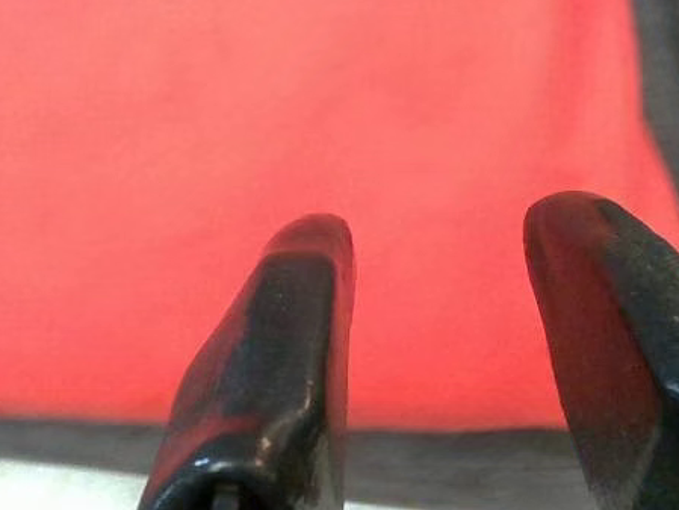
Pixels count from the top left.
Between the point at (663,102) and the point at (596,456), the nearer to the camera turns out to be the point at (596,456).
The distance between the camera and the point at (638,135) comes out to 235 mm.
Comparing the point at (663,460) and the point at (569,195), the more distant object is the point at (569,195).
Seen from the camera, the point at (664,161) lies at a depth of 232 mm.
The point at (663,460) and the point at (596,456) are 14 mm apart.
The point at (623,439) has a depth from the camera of 67 mm.
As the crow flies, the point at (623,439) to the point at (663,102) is 211 mm.
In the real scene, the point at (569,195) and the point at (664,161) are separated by 170 mm, point to point.
